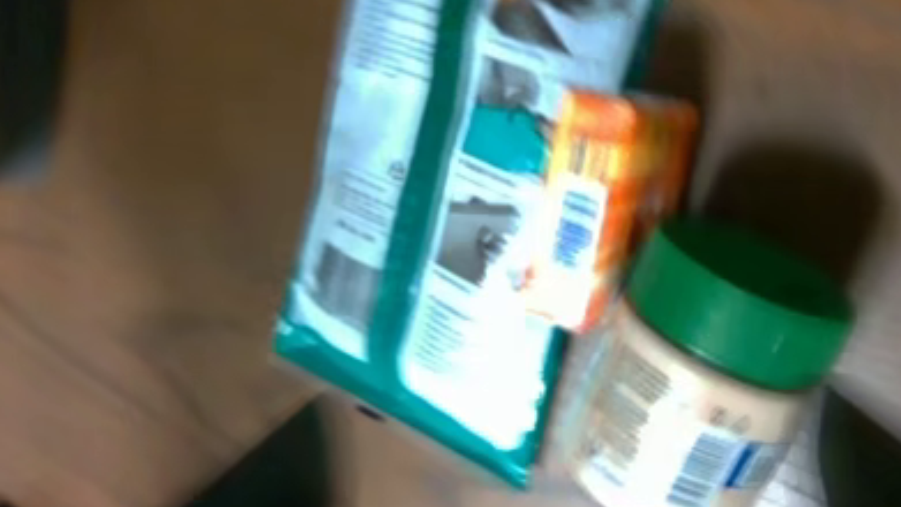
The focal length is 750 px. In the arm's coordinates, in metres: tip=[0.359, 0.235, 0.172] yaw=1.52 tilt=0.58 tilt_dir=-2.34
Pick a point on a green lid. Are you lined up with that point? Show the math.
Green lid: at (733, 300)
Spot straight below the gripper: (758, 274)
Error right in the image ≈ -0.004 m
Error up in the image ≈ -0.005 m
Image right, in the arm's axes = (cos(yaw), sin(yaw)) = (cos(1.52), sin(1.52)) = (0.051, 0.999)
Image up, in the arm's axes = (-sin(yaw), cos(yaw)) = (-0.999, 0.051)
Move = error right × image right + error up × image up = -0.004 × (0.051, 0.999) + (-0.005) × (-0.999, 0.051) = (0.005, -0.004) m
Goal = tip + move = (0.359, 0.235) + (0.005, -0.004) = (0.364, 0.231) m
Distance to move = √(0.005² + (-0.004)²) = 0.006 m
Lined up (within 0.02 m)? 0.006 < 0.02, so yes
